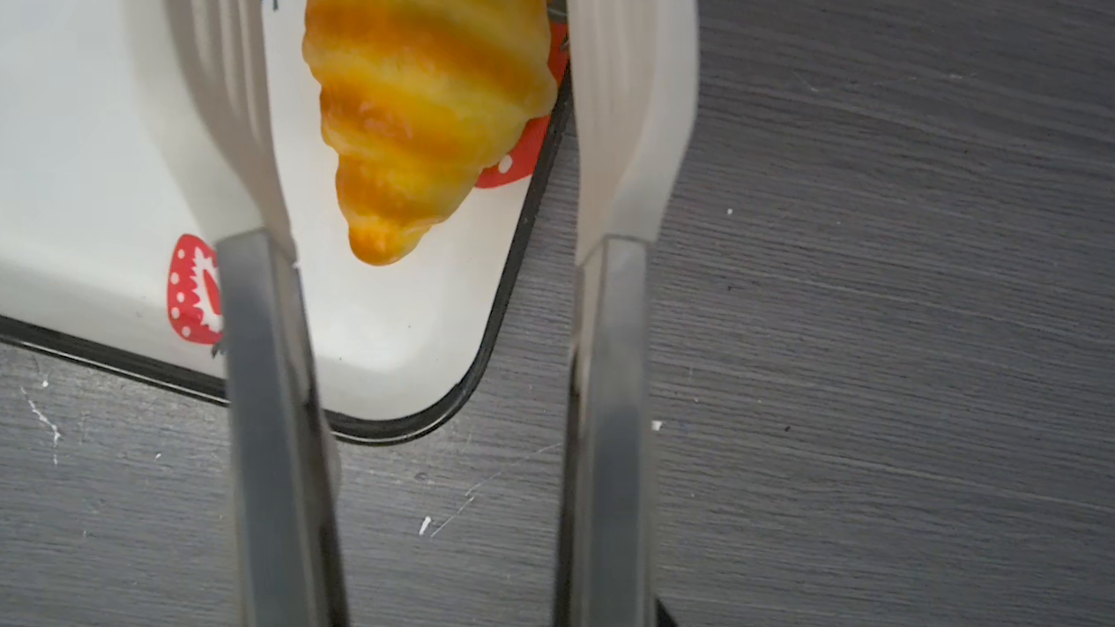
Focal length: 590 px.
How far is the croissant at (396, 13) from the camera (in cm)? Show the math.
True size: about 7.3 cm
Edges: (305, 18), (545, 7)
Size in the image = sqrt((545 - 305)^2 + (18 - 7)^2) = 240 px
Distance from the camera = focal length * true size / size in the image = 590 * 7.3 / 240 = 17.9 cm
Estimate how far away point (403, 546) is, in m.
0.251
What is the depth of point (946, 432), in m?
0.257
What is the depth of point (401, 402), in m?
0.227
